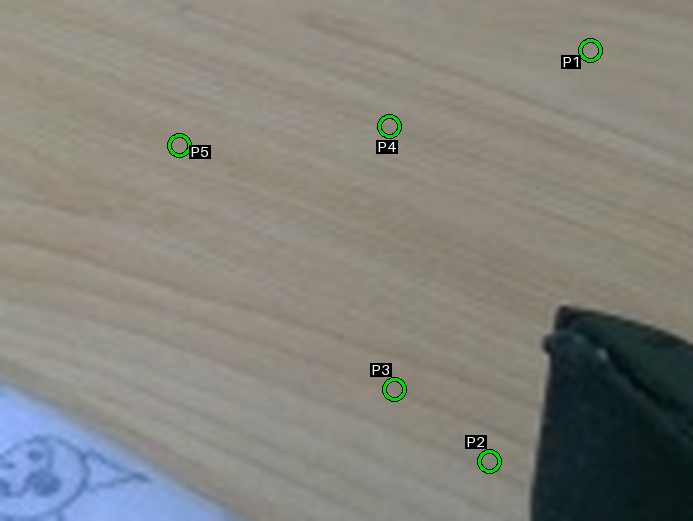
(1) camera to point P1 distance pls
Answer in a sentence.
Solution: Its depth is about 0.292 m.
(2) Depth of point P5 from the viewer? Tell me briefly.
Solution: Somewhere near 0.269 m.
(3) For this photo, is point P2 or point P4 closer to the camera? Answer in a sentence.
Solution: Pretty sure it's point P2.
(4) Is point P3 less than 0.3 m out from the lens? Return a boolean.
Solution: true
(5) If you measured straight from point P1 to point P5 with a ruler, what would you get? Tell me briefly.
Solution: Looks like 0.112 m.
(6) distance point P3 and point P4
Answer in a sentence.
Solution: They're about 0.080 m apart.
